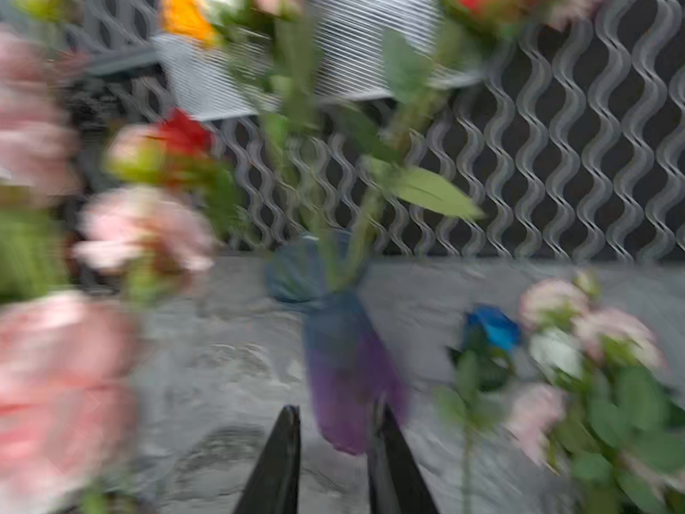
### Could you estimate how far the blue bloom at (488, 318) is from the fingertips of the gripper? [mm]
The blue bloom at (488, 318) sits 421 mm from the gripper's fingertips.

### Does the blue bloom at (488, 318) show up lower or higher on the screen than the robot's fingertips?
In the picture, the blue bloom at (488, 318) appears higher than the robot's fingertips.

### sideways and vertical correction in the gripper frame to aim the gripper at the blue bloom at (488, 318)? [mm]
The sideways and vertical offset from the gripper's axis to the blue bloom at (488, 318) is 180 mm right and 230 mm down.

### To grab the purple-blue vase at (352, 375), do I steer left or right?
The side of the gripper that the purple-blue vase at (352, 375) is on is the right.

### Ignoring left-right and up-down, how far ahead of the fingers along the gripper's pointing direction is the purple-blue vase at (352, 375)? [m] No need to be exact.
Ignoring sideways offset, the purple-blue vase at (352, 375) is ahead of the fingertips along the gripper's axis by 0.22 m.

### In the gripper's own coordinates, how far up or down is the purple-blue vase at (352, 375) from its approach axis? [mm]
The gripper's vertical error to the purple-blue vase at (352, 375), expressed in its own frame, is 225 mm down.

